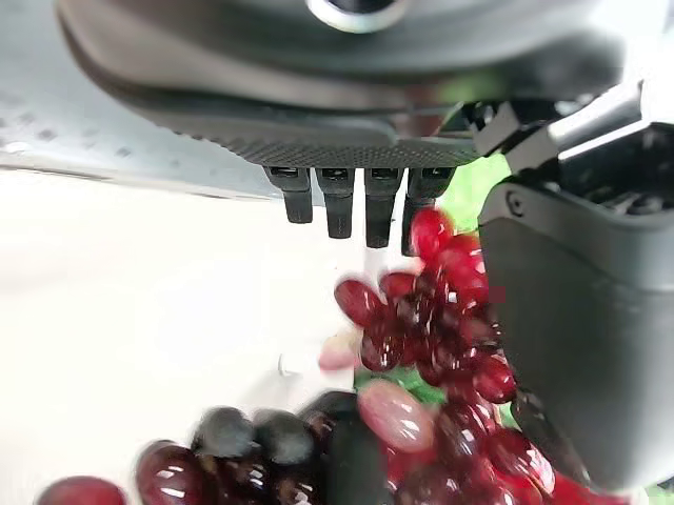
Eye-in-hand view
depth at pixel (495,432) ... 10.5 centimetres
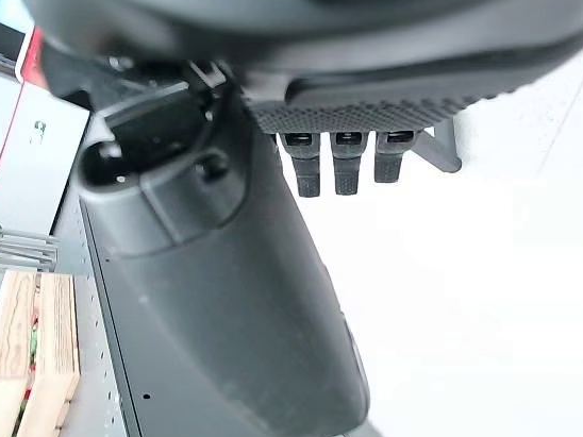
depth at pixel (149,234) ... 4.9 centimetres
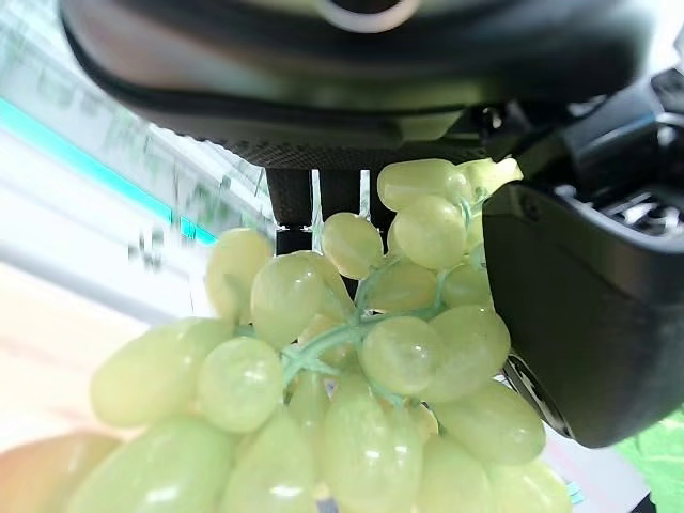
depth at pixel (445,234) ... 8.4 centimetres
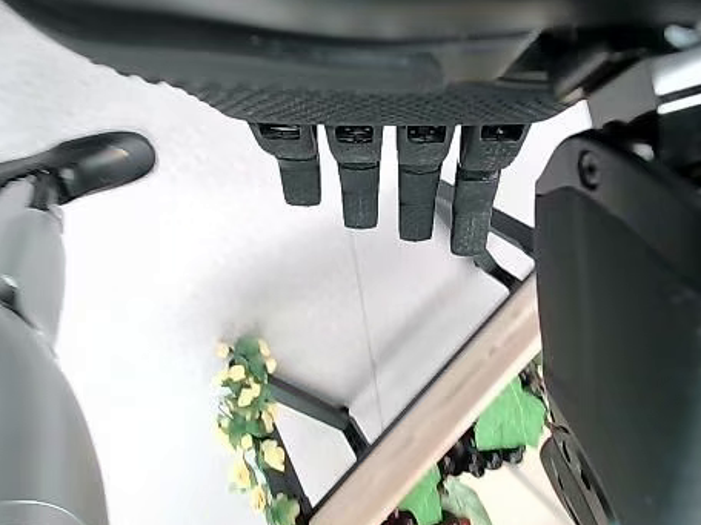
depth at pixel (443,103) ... 8.6 centimetres
